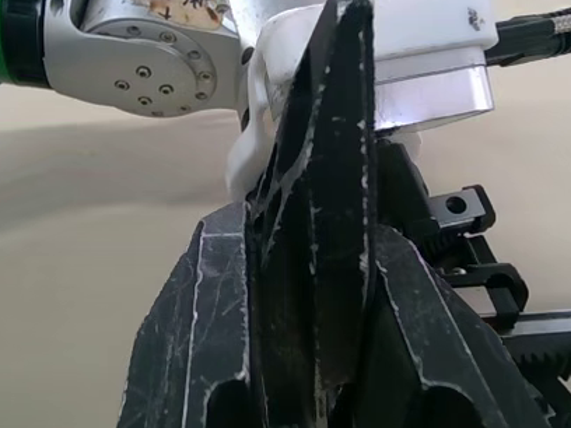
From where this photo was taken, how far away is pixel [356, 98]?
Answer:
Pixel [356, 98] sits about 6.4 centimeters away.
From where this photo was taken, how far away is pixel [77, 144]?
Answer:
Pixel [77, 144] sits about 27.6 centimeters away.
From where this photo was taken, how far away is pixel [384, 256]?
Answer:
Pixel [384, 256] sits about 7.6 centimeters away.
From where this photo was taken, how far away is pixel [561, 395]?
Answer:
Pixel [561, 395] sits about 11.6 centimeters away.
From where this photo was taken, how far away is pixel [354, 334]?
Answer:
Pixel [354, 334] sits about 7.1 centimeters away.
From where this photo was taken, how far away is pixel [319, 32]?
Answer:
Pixel [319, 32] sits about 6.6 centimeters away.
